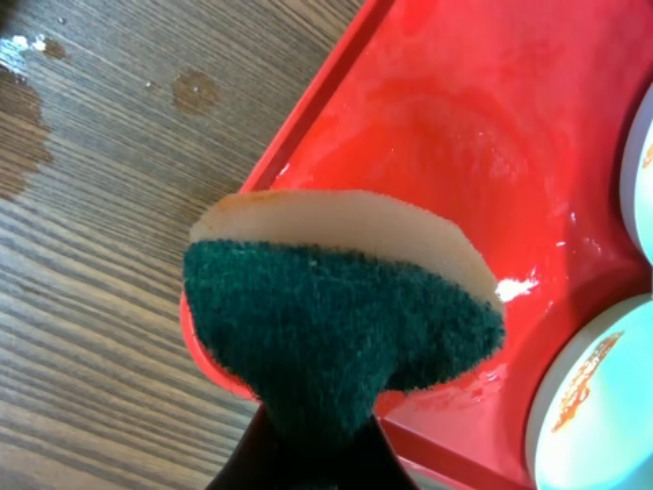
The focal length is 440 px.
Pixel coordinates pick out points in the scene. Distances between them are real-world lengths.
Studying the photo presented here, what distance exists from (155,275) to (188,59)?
9.4cm

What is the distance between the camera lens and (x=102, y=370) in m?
0.200

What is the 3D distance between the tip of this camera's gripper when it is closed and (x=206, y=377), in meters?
0.138

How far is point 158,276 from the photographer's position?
19.7 cm

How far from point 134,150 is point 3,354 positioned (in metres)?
0.105

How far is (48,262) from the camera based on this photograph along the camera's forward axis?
0.595 ft

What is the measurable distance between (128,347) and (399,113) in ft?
0.551

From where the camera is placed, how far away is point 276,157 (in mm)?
186

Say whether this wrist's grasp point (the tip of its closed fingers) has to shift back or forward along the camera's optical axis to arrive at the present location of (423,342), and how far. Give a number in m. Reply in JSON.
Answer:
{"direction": "back", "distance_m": 0.022}

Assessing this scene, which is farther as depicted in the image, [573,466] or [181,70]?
[573,466]

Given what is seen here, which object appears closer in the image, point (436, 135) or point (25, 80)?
point (25, 80)

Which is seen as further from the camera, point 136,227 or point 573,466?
point 573,466

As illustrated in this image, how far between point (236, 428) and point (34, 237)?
5.24 inches

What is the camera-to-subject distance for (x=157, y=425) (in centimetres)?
21.5

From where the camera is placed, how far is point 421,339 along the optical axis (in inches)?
2.89

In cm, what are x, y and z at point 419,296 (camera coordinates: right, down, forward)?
(1.5, 0.8, 7.1)

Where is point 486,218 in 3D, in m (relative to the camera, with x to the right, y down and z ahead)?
(0.087, -0.015, 0.244)

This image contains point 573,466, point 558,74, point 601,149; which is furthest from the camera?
point 573,466

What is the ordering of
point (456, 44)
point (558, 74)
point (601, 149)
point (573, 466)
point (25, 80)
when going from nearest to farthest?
1. point (25, 80)
2. point (456, 44)
3. point (558, 74)
4. point (601, 149)
5. point (573, 466)

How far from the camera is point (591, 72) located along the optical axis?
241 millimetres

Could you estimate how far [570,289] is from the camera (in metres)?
0.278

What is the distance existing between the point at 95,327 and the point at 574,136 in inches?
10.49

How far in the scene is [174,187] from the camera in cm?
19.0

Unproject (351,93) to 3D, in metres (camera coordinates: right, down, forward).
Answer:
(0.011, -0.069, 0.202)

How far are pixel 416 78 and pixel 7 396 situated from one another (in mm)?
236

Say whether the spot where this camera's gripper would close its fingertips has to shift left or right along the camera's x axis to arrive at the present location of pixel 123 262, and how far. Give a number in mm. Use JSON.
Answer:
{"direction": "left", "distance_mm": 86}

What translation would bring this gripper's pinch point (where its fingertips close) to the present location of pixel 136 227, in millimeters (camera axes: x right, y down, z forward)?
(-79, -41, 94)
